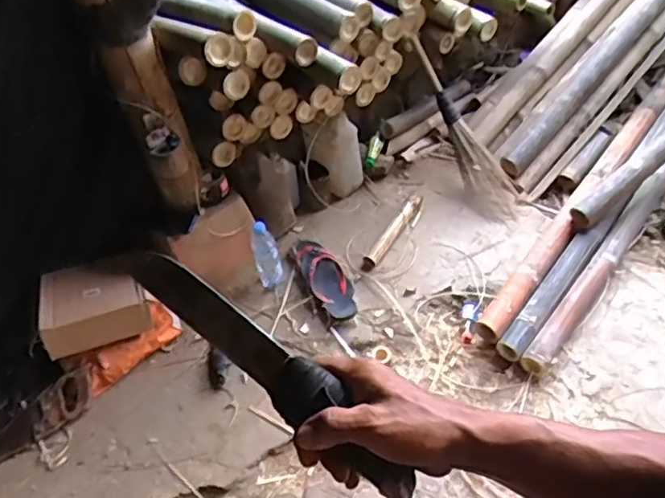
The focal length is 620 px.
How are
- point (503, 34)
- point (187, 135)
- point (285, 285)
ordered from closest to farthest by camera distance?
point (187, 135)
point (285, 285)
point (503, 34)

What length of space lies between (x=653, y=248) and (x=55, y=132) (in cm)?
170.8

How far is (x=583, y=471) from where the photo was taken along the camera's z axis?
416 millimetres

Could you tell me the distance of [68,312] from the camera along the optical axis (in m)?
1.558

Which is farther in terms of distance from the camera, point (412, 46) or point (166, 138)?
point (412, 46)

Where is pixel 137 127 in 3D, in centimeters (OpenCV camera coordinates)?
(-46.3, -29.0, 149.6)

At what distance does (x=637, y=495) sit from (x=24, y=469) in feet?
4.972

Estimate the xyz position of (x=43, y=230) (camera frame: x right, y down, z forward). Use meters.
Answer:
(-0.773, -0.051, 1.702)

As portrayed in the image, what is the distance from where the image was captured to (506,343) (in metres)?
1.571

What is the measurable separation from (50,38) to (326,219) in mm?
863

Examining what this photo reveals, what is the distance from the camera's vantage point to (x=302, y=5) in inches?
61.65

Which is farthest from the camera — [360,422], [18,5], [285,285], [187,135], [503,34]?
[503,34]

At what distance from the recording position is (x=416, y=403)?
422 mm

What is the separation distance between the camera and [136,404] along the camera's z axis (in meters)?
1.646

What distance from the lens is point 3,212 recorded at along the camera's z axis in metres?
1.637

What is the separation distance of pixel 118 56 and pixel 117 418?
2.941 feet

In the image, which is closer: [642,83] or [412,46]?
[412,46]

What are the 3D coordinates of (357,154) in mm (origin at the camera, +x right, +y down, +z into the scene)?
(79, -294, 1914)

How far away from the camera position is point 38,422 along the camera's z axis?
62.12 inches

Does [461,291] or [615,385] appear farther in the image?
[461,291]

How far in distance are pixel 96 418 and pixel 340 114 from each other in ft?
3.431

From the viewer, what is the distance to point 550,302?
62.71 inches

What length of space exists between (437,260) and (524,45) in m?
0.963
